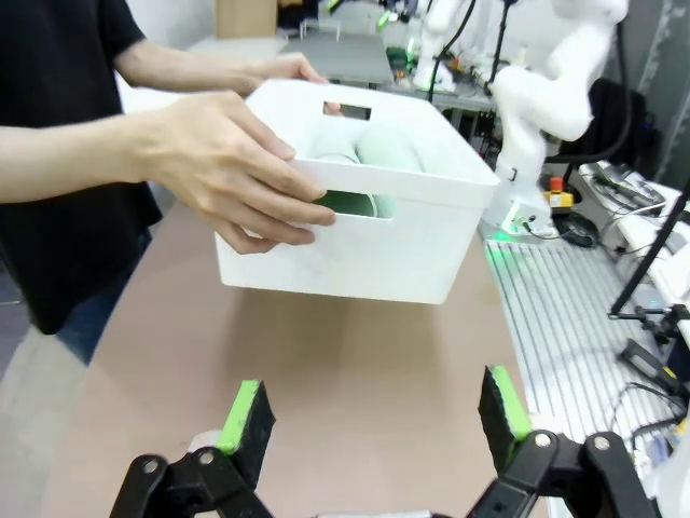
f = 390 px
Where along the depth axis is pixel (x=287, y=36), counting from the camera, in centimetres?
240.8 centimetres
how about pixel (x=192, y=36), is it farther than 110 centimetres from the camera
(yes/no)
Yes
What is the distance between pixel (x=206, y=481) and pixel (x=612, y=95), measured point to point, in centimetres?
272.5 centimetres
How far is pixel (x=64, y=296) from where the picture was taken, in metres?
0.532 metres
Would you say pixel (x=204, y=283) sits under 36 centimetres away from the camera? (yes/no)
No
